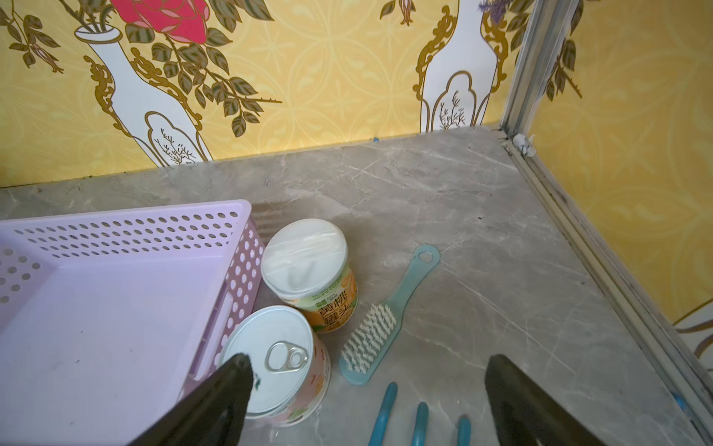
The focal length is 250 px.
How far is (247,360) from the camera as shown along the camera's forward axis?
9.7 centimetres

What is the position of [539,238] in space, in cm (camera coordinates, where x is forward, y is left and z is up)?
(31.5, -22.2, -1.8)

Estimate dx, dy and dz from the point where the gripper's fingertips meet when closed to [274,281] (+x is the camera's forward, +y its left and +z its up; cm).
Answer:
(11.4, 7.4, 0.6)

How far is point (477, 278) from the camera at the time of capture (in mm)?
289

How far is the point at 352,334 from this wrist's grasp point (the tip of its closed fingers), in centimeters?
16.3

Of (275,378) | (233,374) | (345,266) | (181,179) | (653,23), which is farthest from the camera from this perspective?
(181,179)

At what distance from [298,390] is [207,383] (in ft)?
0.404

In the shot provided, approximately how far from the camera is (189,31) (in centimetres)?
38.0

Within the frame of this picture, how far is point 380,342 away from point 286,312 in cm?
9.3

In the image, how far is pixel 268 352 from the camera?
0.648 feet

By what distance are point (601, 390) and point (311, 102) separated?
515 mm

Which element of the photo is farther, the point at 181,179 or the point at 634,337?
the point at 181,179

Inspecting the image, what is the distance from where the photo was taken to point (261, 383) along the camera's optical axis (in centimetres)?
18.6

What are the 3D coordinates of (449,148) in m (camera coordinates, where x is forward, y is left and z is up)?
(0.450, -0.155, 0.126)

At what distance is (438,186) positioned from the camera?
0.392 meters

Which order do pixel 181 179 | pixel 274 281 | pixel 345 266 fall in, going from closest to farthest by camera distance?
pixel 274 281, pixel 345 266, pixel 181 179

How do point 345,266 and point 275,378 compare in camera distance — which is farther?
point 345,266

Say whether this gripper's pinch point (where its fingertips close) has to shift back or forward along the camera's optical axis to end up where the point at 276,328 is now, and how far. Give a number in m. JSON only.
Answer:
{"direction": "forward", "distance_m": 0.116}

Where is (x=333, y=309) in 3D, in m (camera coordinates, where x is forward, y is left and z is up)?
(0.238, 0.028, -0.076)

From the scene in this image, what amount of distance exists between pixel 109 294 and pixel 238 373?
1.195 feet

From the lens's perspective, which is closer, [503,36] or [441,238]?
[441,238]

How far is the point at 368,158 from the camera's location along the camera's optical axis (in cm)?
45.2

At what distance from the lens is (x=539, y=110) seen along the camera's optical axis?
1.398 ft

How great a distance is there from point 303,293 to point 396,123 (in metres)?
0.394

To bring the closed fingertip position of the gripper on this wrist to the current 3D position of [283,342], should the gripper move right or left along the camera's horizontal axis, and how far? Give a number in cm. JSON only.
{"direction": "left", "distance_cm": 6.4}

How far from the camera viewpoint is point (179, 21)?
1.218ft

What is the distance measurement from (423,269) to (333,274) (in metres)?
0.132
